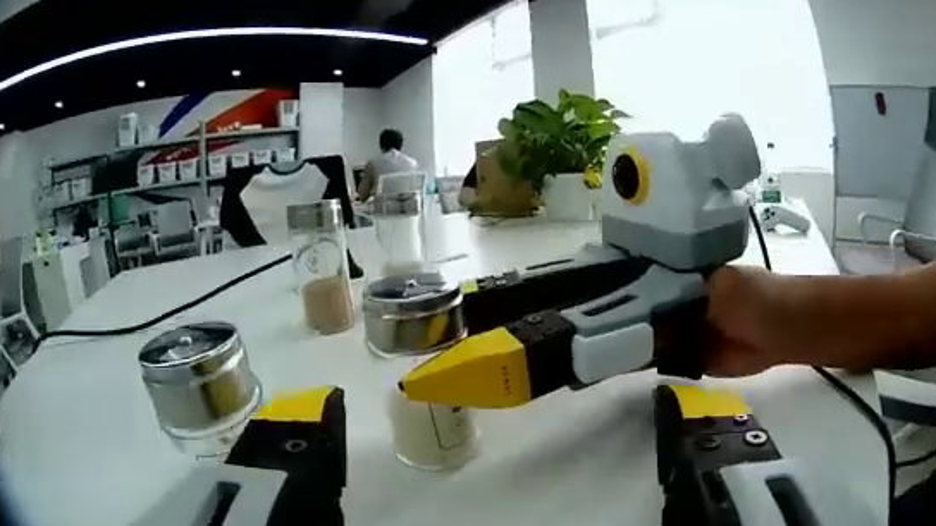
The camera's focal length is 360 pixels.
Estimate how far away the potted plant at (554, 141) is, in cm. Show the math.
True size ≈ 29.3 cm
Edge pixels: (537, 191), (571, 93)
Apparent size = √((571 - 537)² + (191 - 93)²) = 104 px
Depth = focal length · true size / apparent size = 360 · 29.3 / 104 = 101.4 cm
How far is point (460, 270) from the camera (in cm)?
52.1
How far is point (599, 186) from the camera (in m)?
0.942
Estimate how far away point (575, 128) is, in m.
0.925
